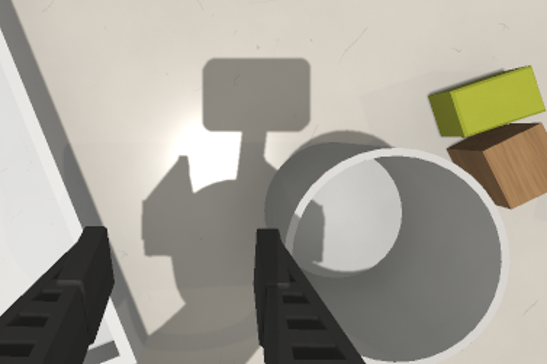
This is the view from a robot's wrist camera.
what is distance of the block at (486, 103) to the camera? The distance between the lens and the block at (486, 103) is 0.202 meters.
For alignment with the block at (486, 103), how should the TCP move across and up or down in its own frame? To point right at the block at (486, 103), I need to shift 0.152 meters to the right and 0.005 meters up.
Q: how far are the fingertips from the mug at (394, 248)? The distance separating the mug at (394, 248) from the fingertips is 0.168 meters.
